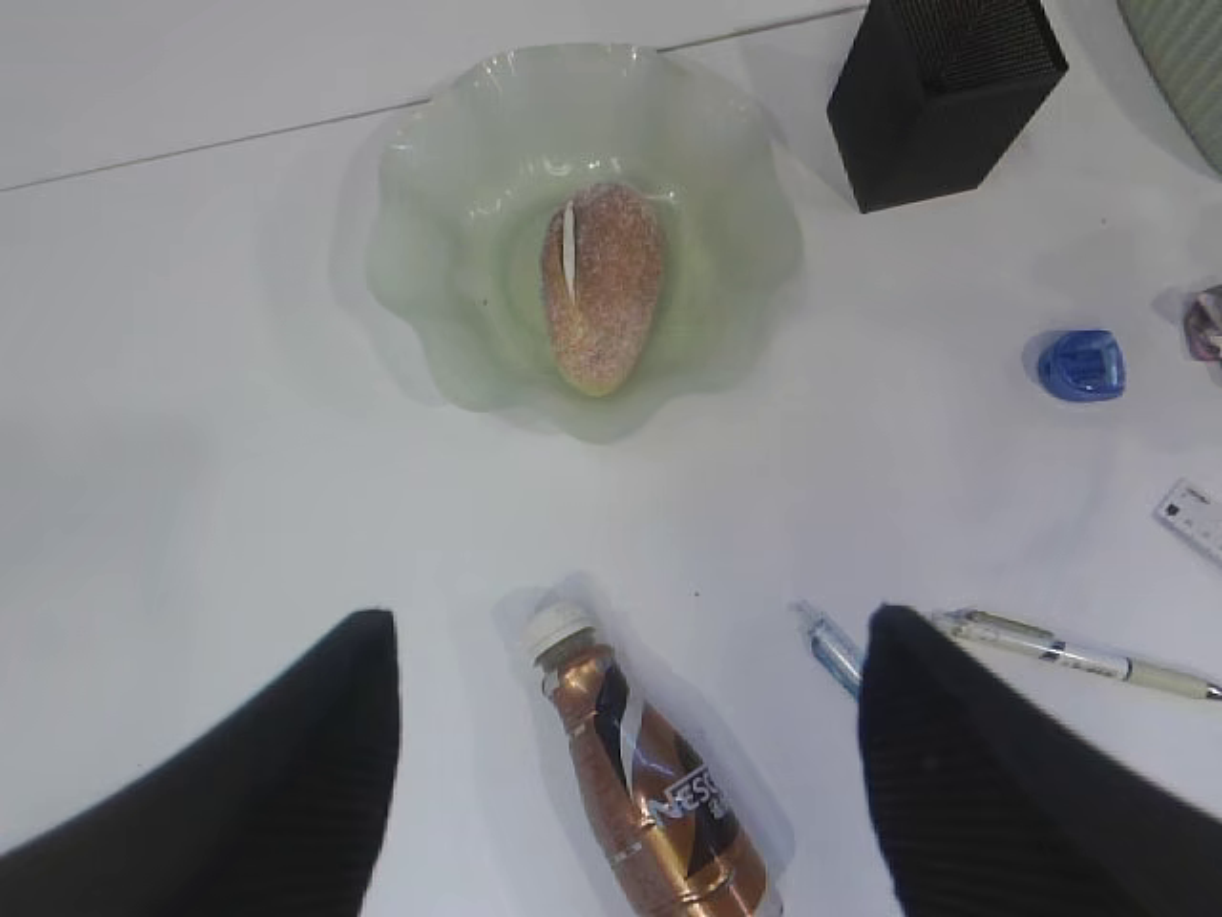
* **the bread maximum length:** 10.8 cm
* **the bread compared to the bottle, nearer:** the bottle
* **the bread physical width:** 5.7 cm
